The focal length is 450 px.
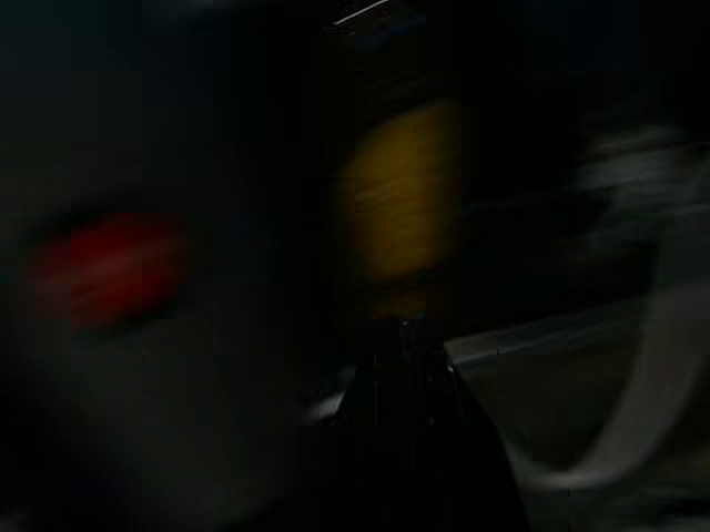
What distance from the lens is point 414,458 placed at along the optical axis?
67 millimetres

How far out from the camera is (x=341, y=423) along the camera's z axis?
72mm

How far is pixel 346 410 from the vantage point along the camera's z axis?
75 mm
